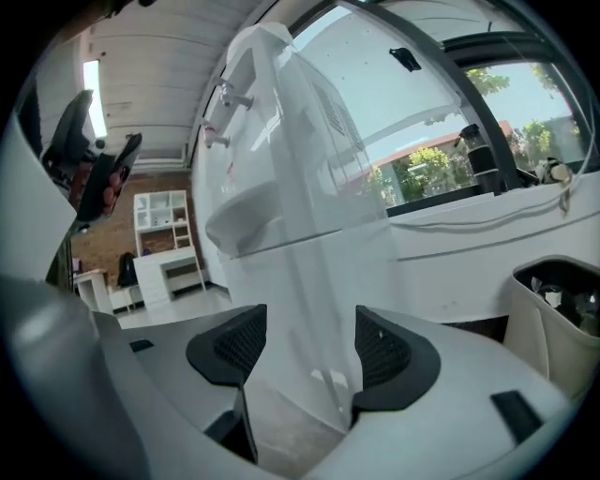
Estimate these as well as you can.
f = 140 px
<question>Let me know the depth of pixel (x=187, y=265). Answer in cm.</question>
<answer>Maybe 206.0 centimetres.</answer>
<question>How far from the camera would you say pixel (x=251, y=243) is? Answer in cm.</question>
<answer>Roughly 15.4 centimetres from the viewpoint.</answer>
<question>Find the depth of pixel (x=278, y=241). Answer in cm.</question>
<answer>Approximately 12.2 centimetres.</answer>
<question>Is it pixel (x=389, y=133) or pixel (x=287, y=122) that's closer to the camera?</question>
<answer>Pixel (x=287, y=122).</answer>
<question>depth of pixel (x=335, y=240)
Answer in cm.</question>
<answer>I'd say 11.5 centimetres.</answer>
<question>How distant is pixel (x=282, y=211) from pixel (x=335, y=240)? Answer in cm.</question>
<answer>Somewhere around 4.9 centimetres.</answer>
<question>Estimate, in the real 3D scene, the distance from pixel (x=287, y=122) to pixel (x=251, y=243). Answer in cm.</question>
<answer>Approximately 12.7 centimetres.</answer>
